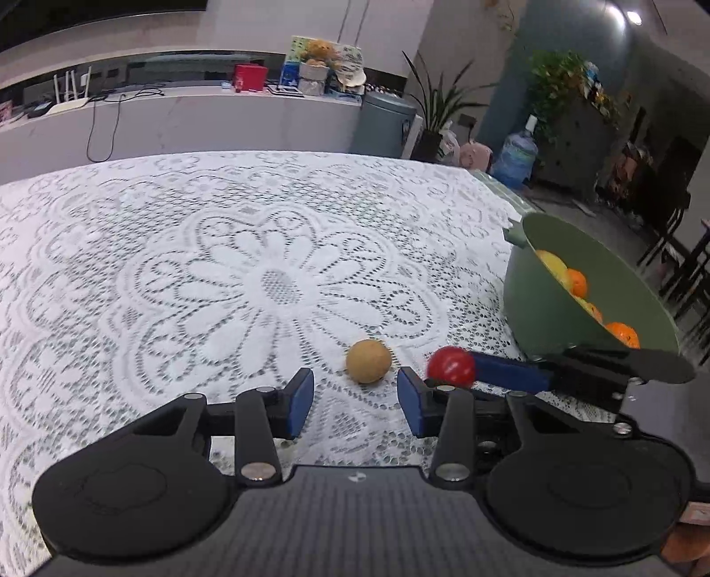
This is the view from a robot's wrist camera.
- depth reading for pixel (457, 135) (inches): 83.9
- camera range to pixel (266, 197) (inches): 13.1
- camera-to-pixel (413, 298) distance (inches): 10.6
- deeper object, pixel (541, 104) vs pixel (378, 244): pixel (541, 104)
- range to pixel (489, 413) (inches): 3.5
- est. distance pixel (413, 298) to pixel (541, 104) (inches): 106.7
